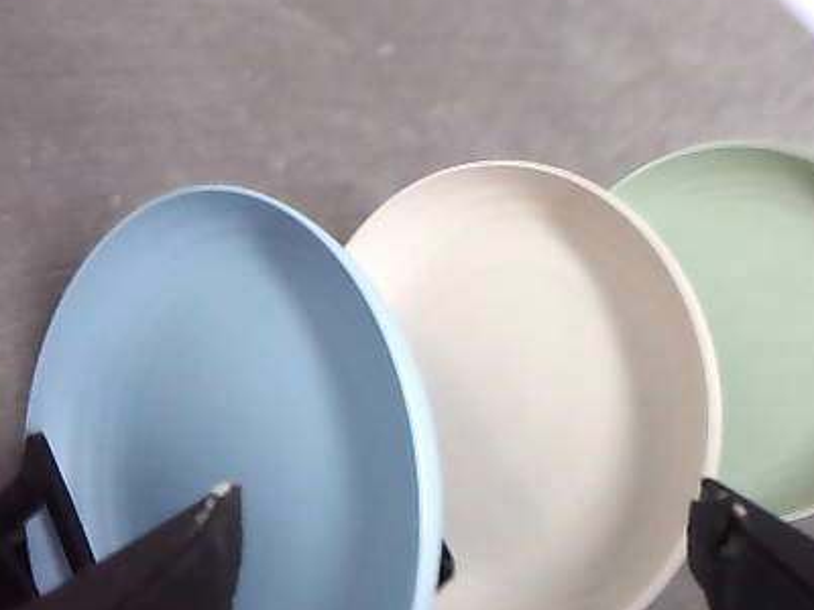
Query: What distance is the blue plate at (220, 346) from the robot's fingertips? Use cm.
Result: That's about 21.2 centimeters.
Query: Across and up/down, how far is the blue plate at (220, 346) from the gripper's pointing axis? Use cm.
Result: Go 8.7 centimeters left and 4.9 centimeters down.
